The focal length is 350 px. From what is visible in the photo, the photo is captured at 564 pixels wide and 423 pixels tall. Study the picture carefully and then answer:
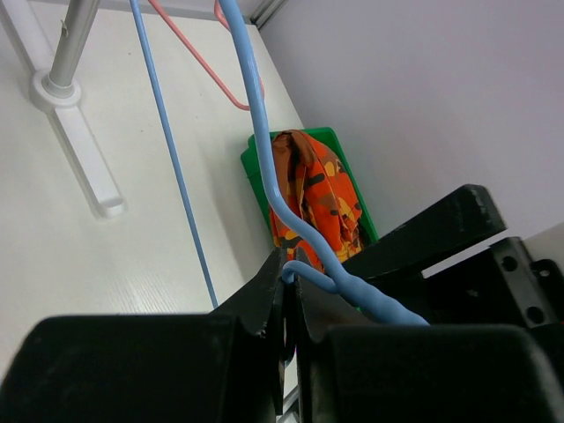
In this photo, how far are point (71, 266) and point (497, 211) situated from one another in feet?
1.495

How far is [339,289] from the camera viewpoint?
0.312 feet

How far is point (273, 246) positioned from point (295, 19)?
52.7cm

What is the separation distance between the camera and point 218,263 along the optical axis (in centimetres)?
55.1

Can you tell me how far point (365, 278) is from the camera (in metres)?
0.156

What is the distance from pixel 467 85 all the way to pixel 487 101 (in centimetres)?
4.5

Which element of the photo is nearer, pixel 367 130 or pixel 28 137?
pixel 28 137

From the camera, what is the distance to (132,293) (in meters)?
0.456

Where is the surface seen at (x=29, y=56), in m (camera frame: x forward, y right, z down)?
(0.443, -0.334, -0.202)

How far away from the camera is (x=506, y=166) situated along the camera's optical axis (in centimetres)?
60.5

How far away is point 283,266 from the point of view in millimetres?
118

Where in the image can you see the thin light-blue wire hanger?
(254, 115)

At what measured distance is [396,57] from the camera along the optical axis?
0.670 m

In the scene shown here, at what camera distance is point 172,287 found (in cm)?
49.1

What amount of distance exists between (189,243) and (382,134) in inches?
18.24

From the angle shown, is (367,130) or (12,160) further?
(367,130)

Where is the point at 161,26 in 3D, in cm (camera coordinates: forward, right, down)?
(62.3, -22.8, -33.8)

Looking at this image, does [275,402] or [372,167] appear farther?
[372,167]
